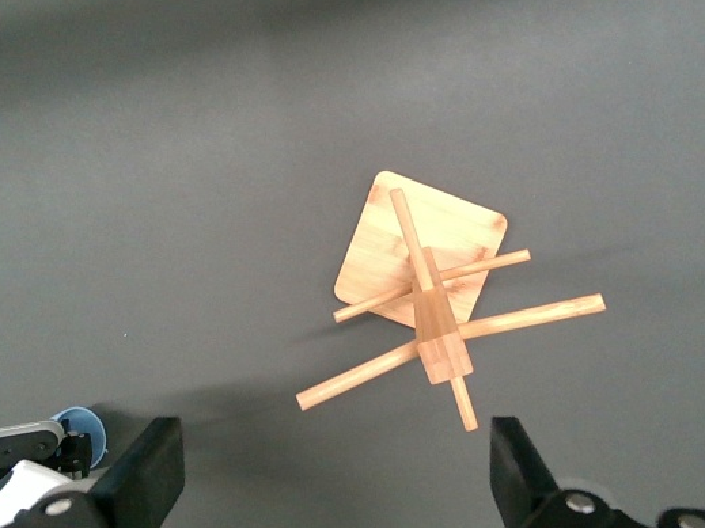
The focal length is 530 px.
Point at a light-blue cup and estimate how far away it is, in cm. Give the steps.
Position in the image: (83, 421)
Opposite edges: (68, 409), (104, 453)
Size in pixels = √((104 - 68)² + (453 - 409)²) = 57 px
Physical size ≈ 7.2 cm
Distance from the camera = focal length × physical size / size in pixels = 530 × 7.2 / 57 = 66.9 cm
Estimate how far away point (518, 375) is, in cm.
63.2
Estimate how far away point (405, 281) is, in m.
0.617
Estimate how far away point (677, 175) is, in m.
0.589
